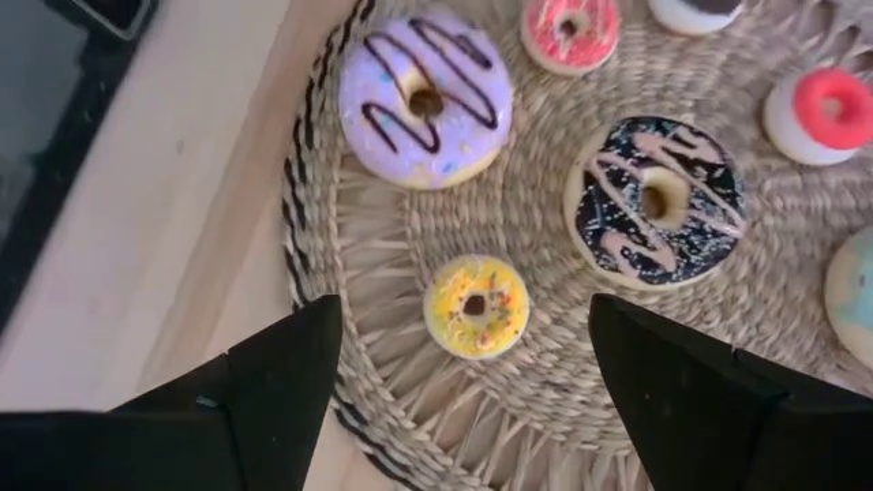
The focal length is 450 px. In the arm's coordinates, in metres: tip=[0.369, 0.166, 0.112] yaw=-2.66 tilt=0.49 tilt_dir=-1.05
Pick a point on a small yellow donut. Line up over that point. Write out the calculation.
Small yellow donut: pixel (475, 307)
Spot straight below the gripper: (461, 310)
Gap right in the picture ≈ 0.006 m
Gap up in the picture ≈ 0.001 m
Picture right, in the arm's axes = (cos(yaw), sin(yaw)) = (cos(-2.66), sin(-2.66)) = (-0.886, -0.463)
Picture up, in the arm's axes = (-sin(yaw), cos(yaw)) = (0.463, -0.886)
Move = gap right · picture right + gap up · picture up = 0.006 · (-0.886, -0.463) + 0.001 · (0.463, -0.886) = (-0.005, -0.004) m
Target = tip + move = (0.369, 0.166) + (-0.005, -0.004) = (0.364, 0.162) m
Length of the move = √((-0.005)² + (-0.004)²) = 0.006 m
Lined up before moving (within 0.02 m)? 0.006 < 0.02, so yes
